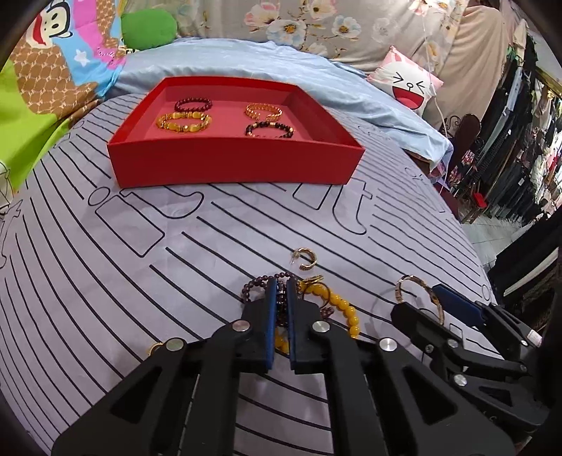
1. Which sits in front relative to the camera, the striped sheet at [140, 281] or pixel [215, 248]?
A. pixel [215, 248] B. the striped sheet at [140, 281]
B
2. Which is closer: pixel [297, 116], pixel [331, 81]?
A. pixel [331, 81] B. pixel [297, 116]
B
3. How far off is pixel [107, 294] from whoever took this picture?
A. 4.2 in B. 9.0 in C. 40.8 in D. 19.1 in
A
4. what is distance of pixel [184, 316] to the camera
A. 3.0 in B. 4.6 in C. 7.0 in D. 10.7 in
B
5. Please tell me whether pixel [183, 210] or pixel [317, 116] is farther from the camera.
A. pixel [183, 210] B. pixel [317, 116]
B
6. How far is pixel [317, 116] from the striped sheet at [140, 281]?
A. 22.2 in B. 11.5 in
B
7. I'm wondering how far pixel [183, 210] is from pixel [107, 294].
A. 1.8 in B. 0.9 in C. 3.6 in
C
